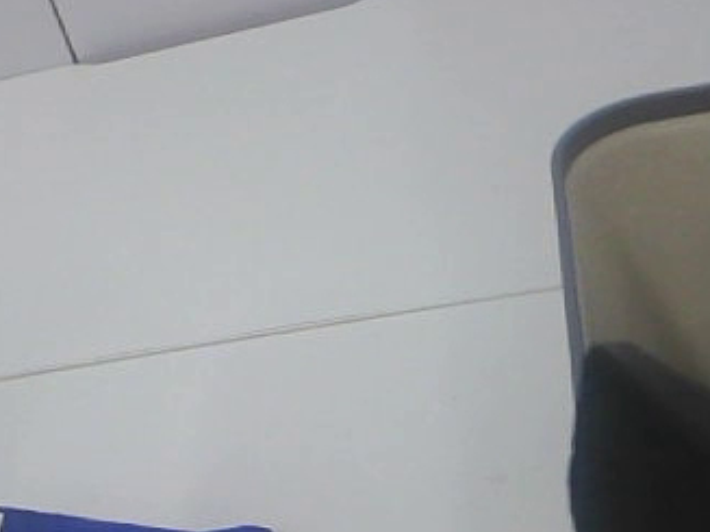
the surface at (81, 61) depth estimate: 110.0 centimetres
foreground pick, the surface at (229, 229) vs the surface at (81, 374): the surface at (81, 374)
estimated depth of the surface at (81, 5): 105.6 centimetres
